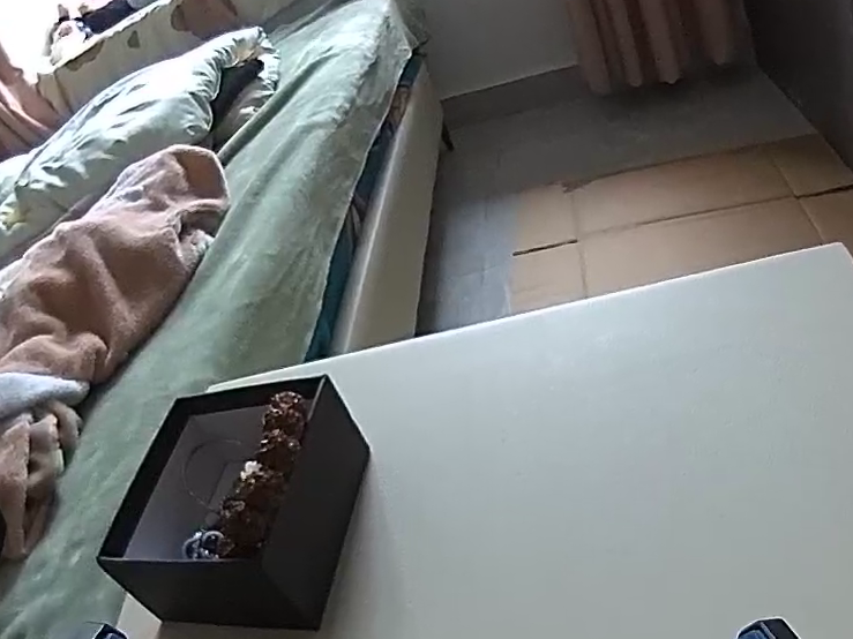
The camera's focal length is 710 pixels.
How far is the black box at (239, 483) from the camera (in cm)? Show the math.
Actual span ≈ 13.1 cm
Edge pixels: (200, 622), (269, 383)
Span in the image = √((269 - 200)² + (622 - 383)²) = 249 px
Depth = focal length · actual span / span in the image = 710 · 13.1 / 249 = 37.4 cm
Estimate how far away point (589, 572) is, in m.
0.294
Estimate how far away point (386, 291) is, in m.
0.953
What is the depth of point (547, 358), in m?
0.394
